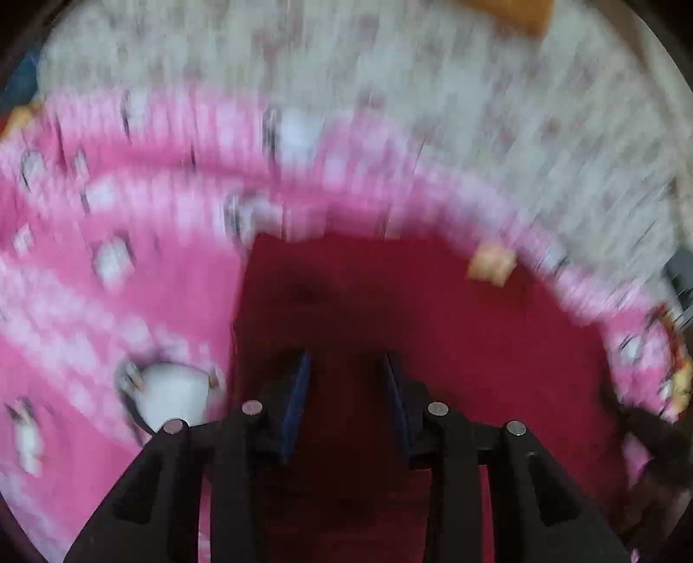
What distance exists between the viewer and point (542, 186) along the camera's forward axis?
9.08 inches

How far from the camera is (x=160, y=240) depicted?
0.471 ft

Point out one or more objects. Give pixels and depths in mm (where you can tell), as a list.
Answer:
- pink sheet [87,303]
- dark red garment [368,295]: 162 mm

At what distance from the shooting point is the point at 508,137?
0.217m

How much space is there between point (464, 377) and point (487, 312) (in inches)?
2.50

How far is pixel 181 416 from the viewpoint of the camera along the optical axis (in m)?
0.089

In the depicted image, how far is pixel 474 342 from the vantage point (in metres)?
0.160

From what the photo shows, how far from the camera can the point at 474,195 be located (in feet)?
0.682

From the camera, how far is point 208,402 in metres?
0.099

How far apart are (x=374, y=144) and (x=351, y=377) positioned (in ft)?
0.572

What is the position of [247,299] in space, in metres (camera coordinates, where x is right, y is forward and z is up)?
(-0.054, 0.139, -0.005)

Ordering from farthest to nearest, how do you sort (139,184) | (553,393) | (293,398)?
(139,184), (553,393), (293,398)

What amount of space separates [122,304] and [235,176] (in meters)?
0.139

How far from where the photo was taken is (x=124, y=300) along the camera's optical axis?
0.110 meters

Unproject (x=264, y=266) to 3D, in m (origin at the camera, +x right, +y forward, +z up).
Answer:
(-0.050, 0.157, 0.015)

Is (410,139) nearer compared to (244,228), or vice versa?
(244,228)

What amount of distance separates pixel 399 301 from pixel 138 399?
0.155 m
